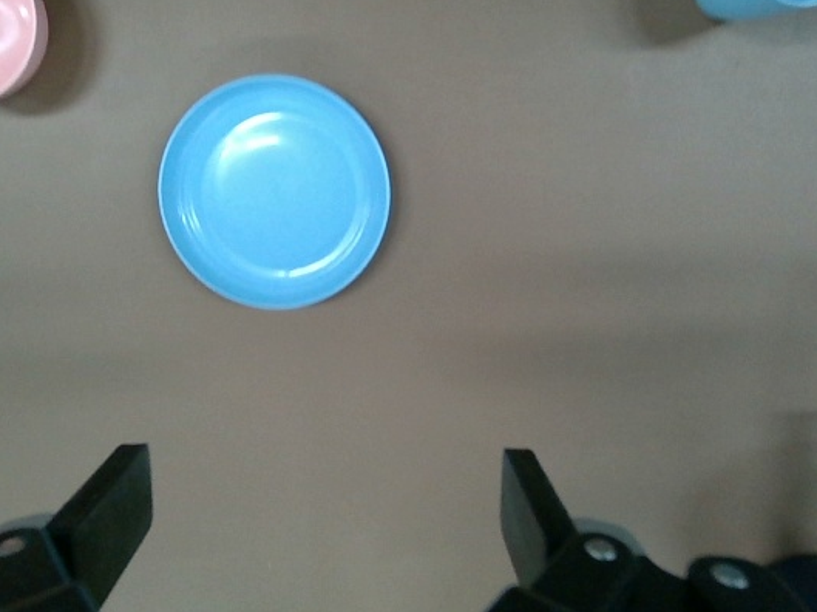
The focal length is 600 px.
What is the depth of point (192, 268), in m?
0.523
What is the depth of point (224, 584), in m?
0.593
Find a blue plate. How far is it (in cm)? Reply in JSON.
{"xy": [272, 176], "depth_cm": 52.6}
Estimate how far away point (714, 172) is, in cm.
52.1
